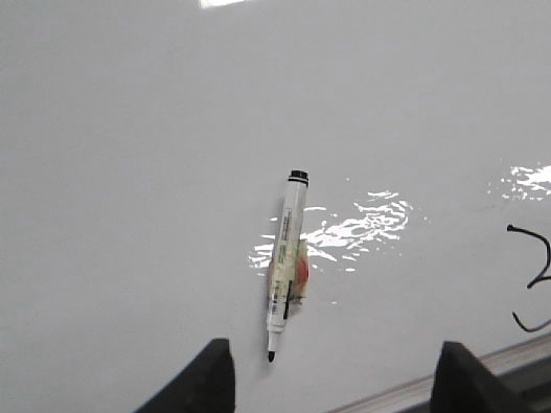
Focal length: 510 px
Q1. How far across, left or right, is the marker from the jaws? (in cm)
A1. 3.3 centimetres to the left

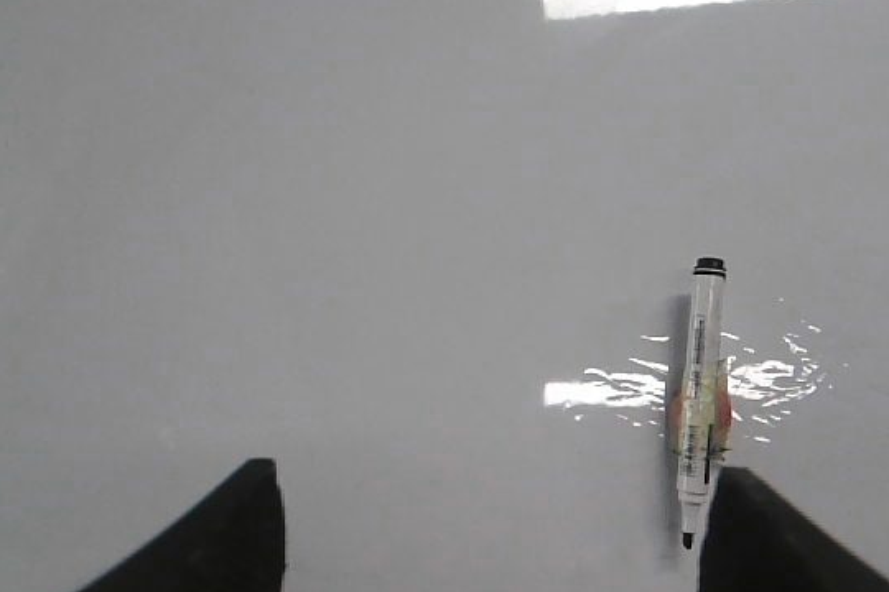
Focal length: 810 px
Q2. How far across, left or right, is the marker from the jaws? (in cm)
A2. 9.8 centimetres to the right

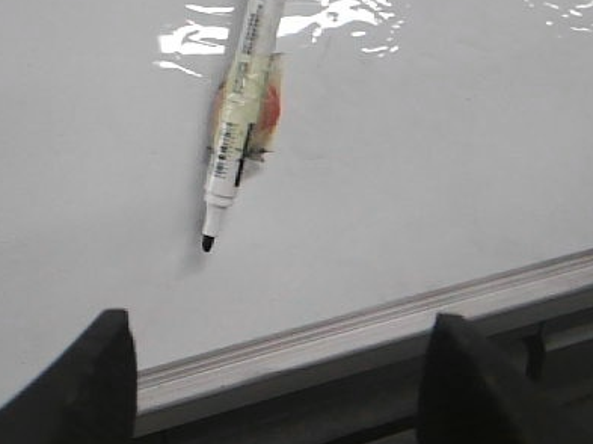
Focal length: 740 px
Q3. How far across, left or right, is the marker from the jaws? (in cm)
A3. 1.2 centimetres to the left

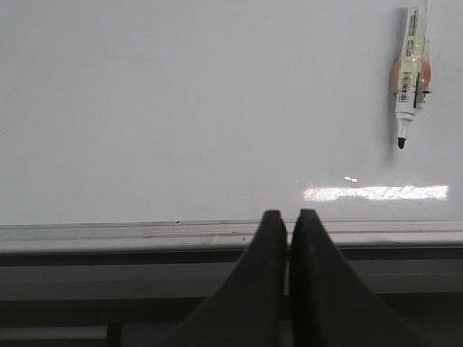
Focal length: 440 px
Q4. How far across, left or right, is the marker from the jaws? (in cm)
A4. 9.6 centimetres to the right

